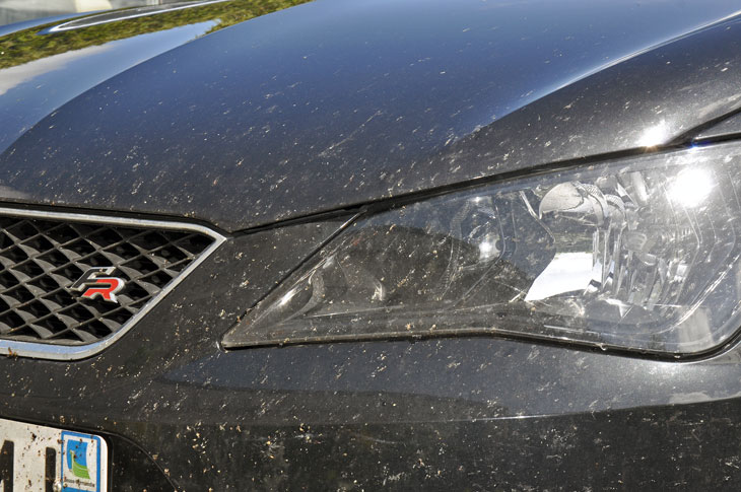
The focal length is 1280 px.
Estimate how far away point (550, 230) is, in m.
1.289
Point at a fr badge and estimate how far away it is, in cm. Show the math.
Pixel: (99, 284)
Edge pixels: (72, 284), (125, 284)
Size in the image = 125 − 72 = 53 px
Actual size ≈ 5.8 cm
Depth = focal length × actual size ÷ size in the image = 1280 × 5.8 ÷ 53 = 140.1 cm
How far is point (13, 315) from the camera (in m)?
1.474
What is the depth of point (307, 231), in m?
1.330
